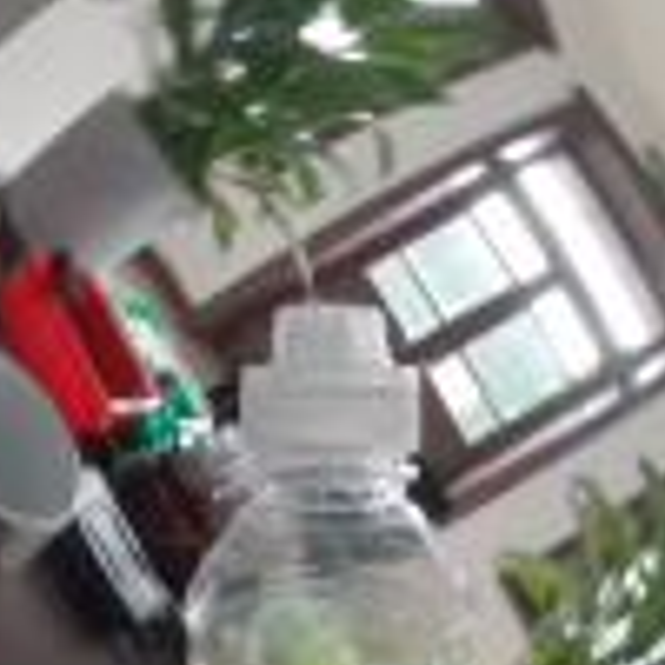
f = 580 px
Give me the depth of the red container at column 69, row 342. (Unit: metres)
=> 0.38 meters
Give me the depth of the surface at column 541, row 295. (Unit: metres)
=> 3.45 meters
Give me the depth of the surface at column 69, row 422. (Unit: metres)
=> 0.38 meters
